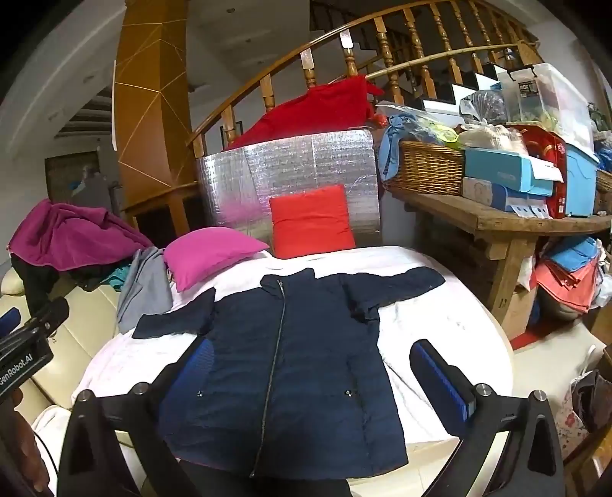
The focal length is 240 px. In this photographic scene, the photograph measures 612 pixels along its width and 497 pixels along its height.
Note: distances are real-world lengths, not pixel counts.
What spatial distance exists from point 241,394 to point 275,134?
1.187m

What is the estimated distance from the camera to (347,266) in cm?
88.6

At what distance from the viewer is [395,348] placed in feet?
1.563

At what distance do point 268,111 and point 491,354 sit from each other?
140.4cm

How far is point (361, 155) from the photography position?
3.635 feet

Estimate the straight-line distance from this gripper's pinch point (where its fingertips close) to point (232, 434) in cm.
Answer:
33.4

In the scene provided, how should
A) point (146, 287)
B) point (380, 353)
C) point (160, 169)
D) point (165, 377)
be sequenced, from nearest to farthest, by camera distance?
1. point (165, 377)
2. point (380, 353)
3. point (146, 287)
4. point (160, 169)

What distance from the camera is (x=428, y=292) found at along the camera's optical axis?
0.641 metres

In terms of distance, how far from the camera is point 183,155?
3.594ft

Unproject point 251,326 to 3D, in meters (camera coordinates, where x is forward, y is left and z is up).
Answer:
(0.613, 0.160, -0.156)

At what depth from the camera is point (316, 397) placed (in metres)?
0.379

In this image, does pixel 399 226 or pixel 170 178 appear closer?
pixel 170 178

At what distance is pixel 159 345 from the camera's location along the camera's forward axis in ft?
1.908

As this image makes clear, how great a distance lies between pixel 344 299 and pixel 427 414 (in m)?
0.391

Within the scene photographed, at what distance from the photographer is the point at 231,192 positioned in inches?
48.26

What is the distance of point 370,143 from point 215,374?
3.932 feet

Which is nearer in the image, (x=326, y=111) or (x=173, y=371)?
(x=173, y=371)

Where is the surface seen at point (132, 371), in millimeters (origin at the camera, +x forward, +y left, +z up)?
(479, 506, -290)

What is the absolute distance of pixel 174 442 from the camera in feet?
0.922

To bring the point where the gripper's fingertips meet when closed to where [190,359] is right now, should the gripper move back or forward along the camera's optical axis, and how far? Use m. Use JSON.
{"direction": "back", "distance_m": 0.044}

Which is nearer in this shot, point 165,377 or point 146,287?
point 165,377

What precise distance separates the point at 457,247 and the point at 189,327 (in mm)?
1118

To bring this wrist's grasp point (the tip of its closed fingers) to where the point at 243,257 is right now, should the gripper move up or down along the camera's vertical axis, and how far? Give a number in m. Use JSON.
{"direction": "up", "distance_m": 0.084}

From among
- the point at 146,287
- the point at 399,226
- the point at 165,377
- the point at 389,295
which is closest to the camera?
the point at 165,377

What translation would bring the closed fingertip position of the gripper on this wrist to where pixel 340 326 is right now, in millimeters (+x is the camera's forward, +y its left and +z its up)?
(428, -74, -103)

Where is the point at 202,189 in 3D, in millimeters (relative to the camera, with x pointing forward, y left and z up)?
(1208, 624, 463)

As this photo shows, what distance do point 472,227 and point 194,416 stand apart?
2.533 ft
